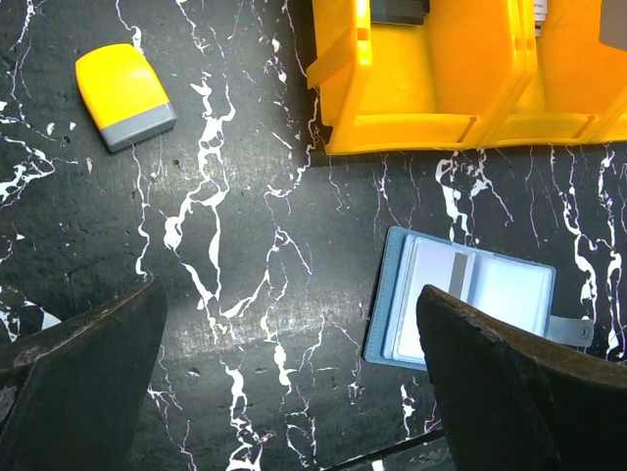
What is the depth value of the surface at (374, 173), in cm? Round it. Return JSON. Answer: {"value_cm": 32}
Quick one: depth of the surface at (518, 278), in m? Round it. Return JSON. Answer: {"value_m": 0.35}
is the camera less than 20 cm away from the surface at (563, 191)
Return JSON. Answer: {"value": false}
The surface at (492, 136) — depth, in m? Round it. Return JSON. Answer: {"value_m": 0.32}
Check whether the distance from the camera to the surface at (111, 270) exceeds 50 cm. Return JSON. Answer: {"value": false}
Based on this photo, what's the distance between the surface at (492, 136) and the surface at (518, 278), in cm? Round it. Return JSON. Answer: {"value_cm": 12}
